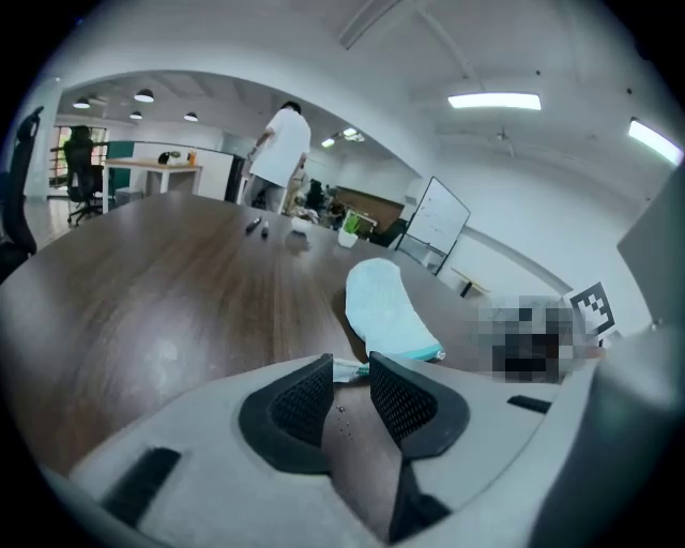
Which is the far one, the pouch located at (387, 311) or point (282, 314)?
Answer:
pouch located at (387, 311)
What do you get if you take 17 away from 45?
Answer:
Taking 17 away from 45 leaves 28.
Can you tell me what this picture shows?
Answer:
A wide-angle view from a gripper over a dark wooden table with a pale, soft-looking item and a small potted plant on it, in an office where a person in a white top stands in the background.
Tell me which of point (344, 165) and point (410, 165) is more distant from the lens.
Answer:
point (344, 165)
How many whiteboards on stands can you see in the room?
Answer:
One whiteboard.
Which is further off, point (487, 283) or point (274, 294)?
Answer:
point (487, 283)
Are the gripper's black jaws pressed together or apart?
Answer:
The jaws are apart, with a gap between them.
